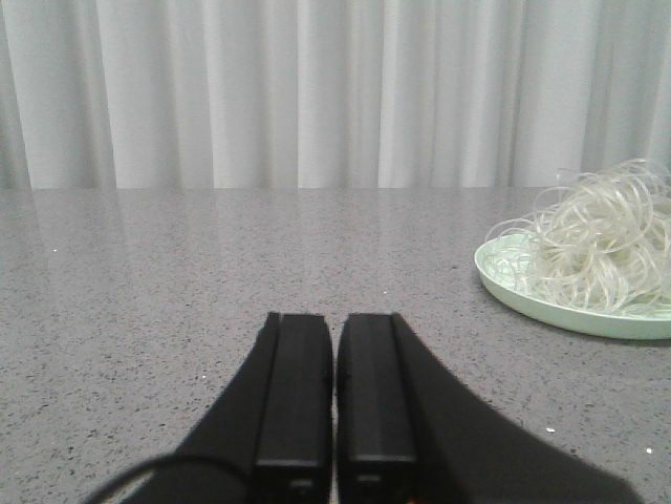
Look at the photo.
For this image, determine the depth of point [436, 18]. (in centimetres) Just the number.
73.2
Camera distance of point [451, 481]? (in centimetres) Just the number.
6.4
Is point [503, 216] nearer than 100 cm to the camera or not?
Yep
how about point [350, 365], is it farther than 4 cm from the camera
Yep
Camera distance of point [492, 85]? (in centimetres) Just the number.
75.2
